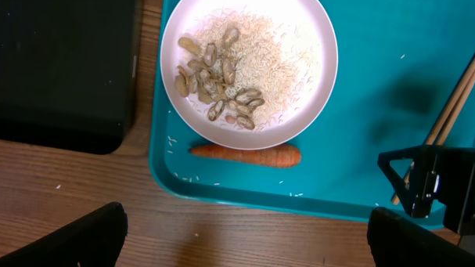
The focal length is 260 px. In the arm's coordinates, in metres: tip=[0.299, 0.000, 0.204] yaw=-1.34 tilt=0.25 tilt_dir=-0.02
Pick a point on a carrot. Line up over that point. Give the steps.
Carrot: pixel (281, 156)
Going straight down, the gripper lands at: (236, 118)
Offset right in the image ~ 0.051 m
Offset up in the image ~ -0.041 m
Image right, in the arm's axes = (cos(yaw), sin(yaw)) = (cos(-1.34), sin(-1.34)) = (0.229, -0.973)
Image up, in the arm's axes = (-sin(yaw), cos(yaw)) = (0.973, 0.229)
Move = offset right * image right + offset up * image up = 0.051 * (0.229, -0.973) + (-0.041) * (0.973, 0.229) = (-0.028, -0.059) m
Goal = tip + move = (0.299, 0.000) + (-0.028, -0.059) = (0.271, -0.059) m
Length of the move = sqrt((-0.028)**2 + (-0.059)**2) = 0.065 m
Lined up to begin with (within 0.02 m)? 0.065 >= 0.02, so no
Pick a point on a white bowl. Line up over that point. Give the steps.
White bowl: pixel (296, 7)
Going straight down, the gripper lands at: (236, 118)
Offset right in the image ~ 0.064 m
Offset up in the image ~ 0.120 m
Image right, in the arm's axes = (cos(yaw), sin(yaw)) = (cos(-1.34), sin(-1.34)) = (0.229, -0.973)
Image up, in the arm's axes = (-sin(yaw), cos(yaw)) = (0.973, 0.229)
Move = offset right * image right + offset up * image up = 0.064 * (0.229, -0.973) + 0.120 * (0.973, 0.229) = (0.131, -0.035) m
Goal = tip + move = (0.299, 0.000) + (0.131, -0.035) = (0.430, -0.035) m
Length of the move = sqrt(0.131**2 + (-0.035)**2) = 0.136 m
Lined up to begin with (within 0.02 m)? 0.136 >= 0.02, so no
